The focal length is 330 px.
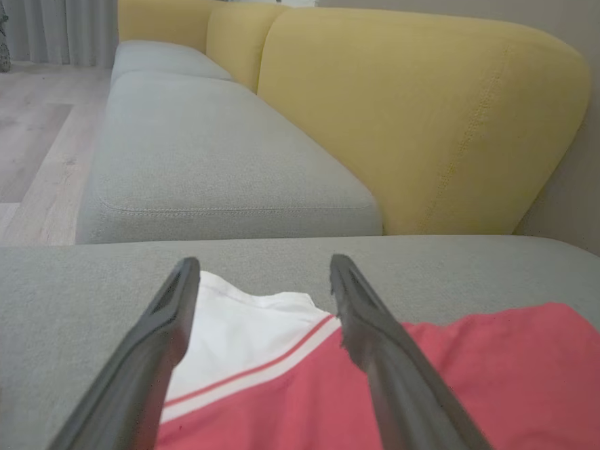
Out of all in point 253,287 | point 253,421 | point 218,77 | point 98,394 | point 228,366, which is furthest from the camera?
point 218,77

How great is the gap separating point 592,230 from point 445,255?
1.505 feet

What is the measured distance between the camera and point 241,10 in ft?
5.68

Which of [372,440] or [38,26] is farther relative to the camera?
[38,26]

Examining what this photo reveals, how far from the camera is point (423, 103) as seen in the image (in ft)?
2.20

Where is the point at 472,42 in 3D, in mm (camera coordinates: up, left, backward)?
(318, -298, -611)

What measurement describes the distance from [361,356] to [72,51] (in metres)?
3.81

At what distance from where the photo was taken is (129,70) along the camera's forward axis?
1.32m

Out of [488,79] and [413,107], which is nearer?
[488,79]

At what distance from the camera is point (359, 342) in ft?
0.27

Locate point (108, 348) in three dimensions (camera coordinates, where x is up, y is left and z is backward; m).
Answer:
(-0.093, 0.144, -0.230)

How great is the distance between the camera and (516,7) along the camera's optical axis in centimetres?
82.8

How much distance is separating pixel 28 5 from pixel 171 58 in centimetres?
205.8

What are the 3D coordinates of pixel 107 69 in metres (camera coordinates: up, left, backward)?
(1.464, 1.795, -2.938)

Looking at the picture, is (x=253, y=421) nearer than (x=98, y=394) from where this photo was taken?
No

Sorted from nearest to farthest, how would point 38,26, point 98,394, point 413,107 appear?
point 98,394, point 413,107, point 38,26

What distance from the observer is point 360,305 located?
0.281 ft

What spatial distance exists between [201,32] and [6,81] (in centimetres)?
140.7

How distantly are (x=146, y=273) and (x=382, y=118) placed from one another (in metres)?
0.63

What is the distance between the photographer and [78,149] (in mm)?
1371

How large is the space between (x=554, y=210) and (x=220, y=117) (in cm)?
80.3

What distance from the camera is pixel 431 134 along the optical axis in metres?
0.65

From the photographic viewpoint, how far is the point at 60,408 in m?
0.19
